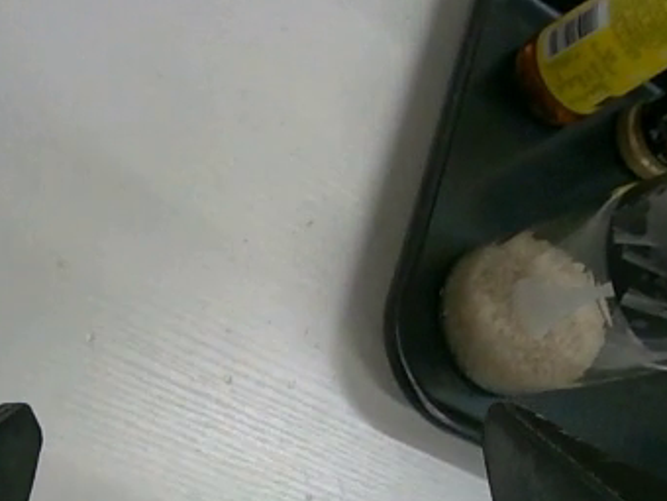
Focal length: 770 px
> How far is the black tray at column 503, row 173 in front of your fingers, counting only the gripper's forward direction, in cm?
18.8 centimetres
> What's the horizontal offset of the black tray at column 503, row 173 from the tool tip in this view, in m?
right: 0.102 metres
